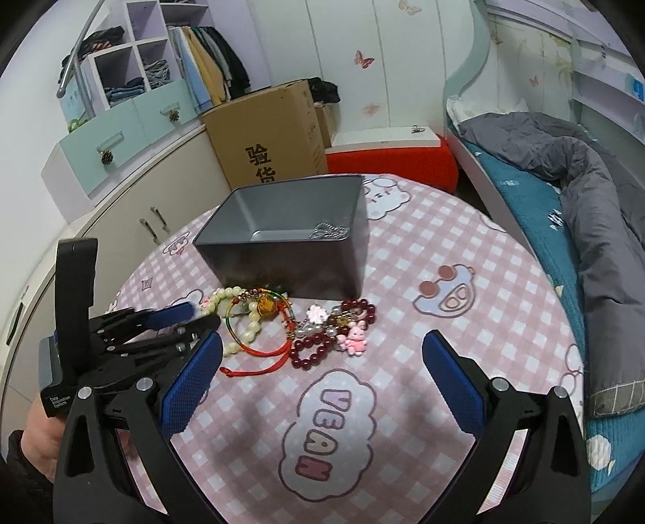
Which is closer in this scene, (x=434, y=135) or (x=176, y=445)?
(x=176, y=445)

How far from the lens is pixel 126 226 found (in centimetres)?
62.6

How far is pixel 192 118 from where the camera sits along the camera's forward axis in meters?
0.97

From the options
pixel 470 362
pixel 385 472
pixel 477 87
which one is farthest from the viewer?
pixel 477 87

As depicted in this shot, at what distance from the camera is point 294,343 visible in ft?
0.61

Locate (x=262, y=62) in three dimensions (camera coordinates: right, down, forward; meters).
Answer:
(-0.370, -1.260, 1.160)

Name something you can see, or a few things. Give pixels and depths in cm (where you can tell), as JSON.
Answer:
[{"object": "grey quilt", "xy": [592, 200]}, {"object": "pale green bead bracelet", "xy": [225, 298]}, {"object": "cardboard box", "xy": [269, 145], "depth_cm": 98.0}, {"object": "red bench", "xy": [390, 160], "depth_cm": 128.1}, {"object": "dark red bead bracelet", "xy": [319, 350]}, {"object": "grey metal box", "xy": [290, 241], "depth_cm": 17.3}]

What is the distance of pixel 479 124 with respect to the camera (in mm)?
975

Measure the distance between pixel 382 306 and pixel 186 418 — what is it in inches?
6.52

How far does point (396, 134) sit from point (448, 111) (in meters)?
0.40

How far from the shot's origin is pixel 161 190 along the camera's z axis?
77.2 cm

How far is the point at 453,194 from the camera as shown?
55.08 inches

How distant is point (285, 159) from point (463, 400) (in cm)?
110.6

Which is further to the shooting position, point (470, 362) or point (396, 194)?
point (396, 194)

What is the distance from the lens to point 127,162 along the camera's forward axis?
2.229 feet

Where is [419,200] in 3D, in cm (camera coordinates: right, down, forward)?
(11.8, -7.4, 27.7)

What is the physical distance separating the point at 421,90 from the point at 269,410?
1.73 metres

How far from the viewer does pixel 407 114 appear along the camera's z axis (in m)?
1.36
